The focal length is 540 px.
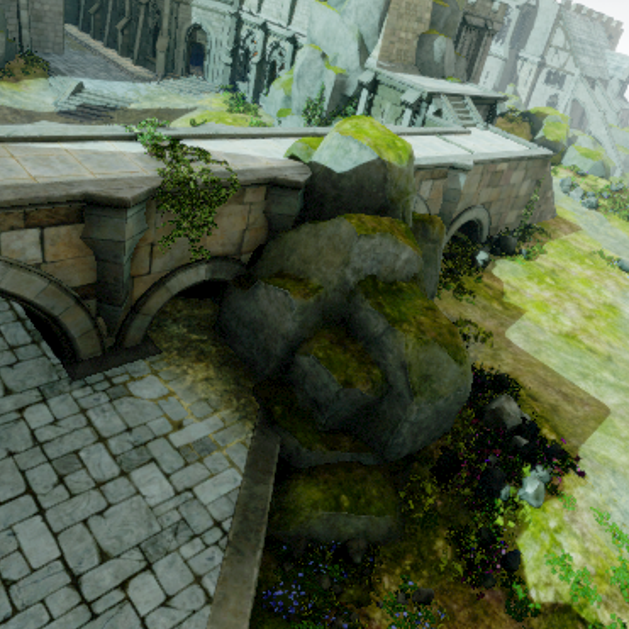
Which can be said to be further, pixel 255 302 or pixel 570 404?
pixel 570 404

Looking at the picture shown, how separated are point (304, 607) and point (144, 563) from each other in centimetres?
346

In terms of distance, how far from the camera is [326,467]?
14189mm

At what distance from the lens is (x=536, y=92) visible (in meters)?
65.4

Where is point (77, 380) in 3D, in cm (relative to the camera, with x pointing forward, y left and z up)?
(1495, 588, -157)

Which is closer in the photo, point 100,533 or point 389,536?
point 100,533

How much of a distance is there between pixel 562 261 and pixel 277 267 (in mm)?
18370

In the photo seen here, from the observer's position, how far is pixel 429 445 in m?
15.1

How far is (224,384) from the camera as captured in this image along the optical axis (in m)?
15.8

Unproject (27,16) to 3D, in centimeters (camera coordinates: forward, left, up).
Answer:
(3754, 1904, 2026)

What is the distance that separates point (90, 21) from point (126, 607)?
159ft

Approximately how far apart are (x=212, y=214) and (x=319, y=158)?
378 centimetres

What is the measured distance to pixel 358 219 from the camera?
1444 cm

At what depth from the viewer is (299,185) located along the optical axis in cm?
1595

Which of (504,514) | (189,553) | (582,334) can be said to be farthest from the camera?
(582,334)

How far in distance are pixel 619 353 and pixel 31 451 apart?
65.6 feet

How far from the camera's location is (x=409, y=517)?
1418cm

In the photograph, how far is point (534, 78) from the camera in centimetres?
6472

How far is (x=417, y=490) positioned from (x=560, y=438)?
16.5ft

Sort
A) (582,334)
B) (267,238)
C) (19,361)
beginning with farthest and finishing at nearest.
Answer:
(582,334) → (267,238) → (19,361)

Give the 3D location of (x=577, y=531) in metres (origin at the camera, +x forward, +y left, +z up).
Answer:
(13.68, -6.75, -5.49)

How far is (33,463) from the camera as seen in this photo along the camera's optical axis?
12.8 meters
